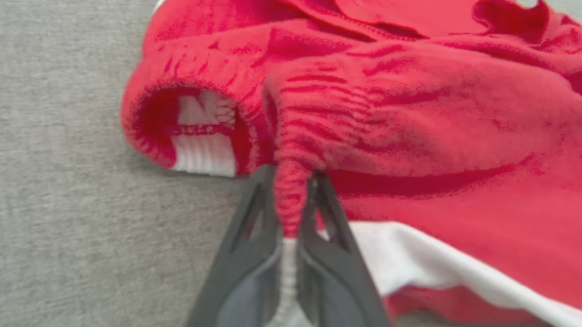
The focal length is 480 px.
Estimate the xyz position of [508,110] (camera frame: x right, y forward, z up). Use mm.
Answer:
(69, 152, 17)

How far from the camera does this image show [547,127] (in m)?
0.165

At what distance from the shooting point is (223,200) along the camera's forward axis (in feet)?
0.464

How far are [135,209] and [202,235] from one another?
2.0 centimetres

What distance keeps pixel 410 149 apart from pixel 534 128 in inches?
2.27

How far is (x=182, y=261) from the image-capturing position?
125 mm

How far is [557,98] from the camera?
16.4 centimetres

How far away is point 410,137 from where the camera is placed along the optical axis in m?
0.128

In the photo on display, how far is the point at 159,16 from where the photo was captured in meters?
0.164

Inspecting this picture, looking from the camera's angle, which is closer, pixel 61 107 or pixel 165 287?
pixel 165 287

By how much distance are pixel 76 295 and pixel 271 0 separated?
133mm

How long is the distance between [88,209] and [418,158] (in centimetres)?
9.1

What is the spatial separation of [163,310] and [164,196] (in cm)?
3.4

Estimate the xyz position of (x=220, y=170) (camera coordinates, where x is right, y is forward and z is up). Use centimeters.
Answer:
(-2.2, 14.5, -0.2)

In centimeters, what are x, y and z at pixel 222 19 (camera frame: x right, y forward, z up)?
(-2.6, 17.6, 5.4)

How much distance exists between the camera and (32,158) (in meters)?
0.130

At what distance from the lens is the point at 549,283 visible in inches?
5.63

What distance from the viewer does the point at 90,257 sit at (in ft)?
0.385

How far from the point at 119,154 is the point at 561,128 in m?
0.150
